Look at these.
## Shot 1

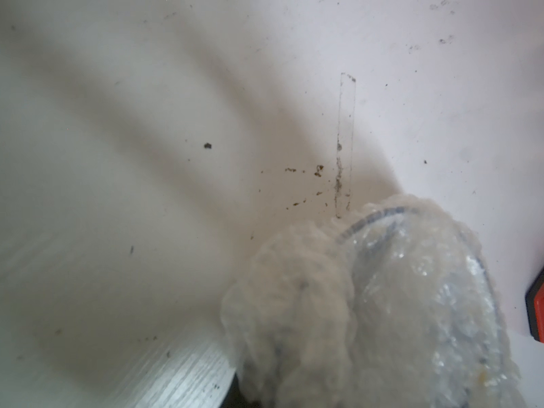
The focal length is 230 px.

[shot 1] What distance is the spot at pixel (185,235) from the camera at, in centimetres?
About 10.1 cm.
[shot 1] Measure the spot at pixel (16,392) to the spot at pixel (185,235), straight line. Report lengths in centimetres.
About 7.0 cm.
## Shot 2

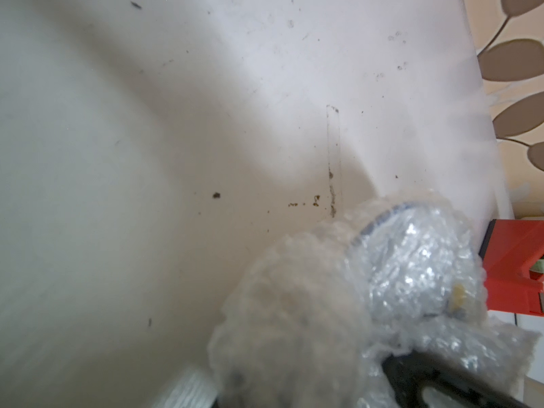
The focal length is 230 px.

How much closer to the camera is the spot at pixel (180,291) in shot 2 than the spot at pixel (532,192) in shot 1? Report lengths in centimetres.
16.6 cm.
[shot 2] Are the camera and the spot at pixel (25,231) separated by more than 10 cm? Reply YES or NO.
NO.
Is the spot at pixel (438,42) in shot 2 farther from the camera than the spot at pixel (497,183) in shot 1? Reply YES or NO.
YES.
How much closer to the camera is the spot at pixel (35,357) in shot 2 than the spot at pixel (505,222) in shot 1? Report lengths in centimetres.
15.9 cm.
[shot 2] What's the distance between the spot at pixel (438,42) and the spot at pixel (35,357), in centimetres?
About 40.0 cm.
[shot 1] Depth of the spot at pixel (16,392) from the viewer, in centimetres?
About 8.0 cm.
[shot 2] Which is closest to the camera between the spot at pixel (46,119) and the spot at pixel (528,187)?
The spot at pixel (46,119).
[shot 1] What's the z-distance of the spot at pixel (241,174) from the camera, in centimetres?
About 11.0 cm.
